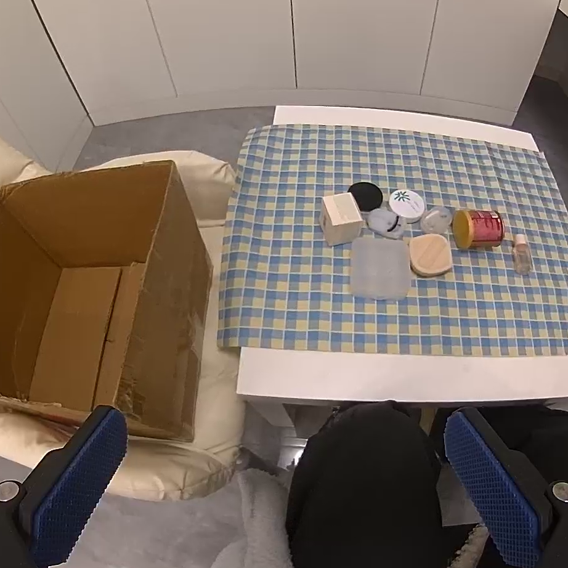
The frosted square plastic container near (378, 262) is approximately 8.3 cm in width.
The cardboard box near (73, 304) lies at roughly 56.6 cm from the camera.
Seen from the camera, the frosted square plastic container near (378, 262) lies at a depth of 49.9 cm.
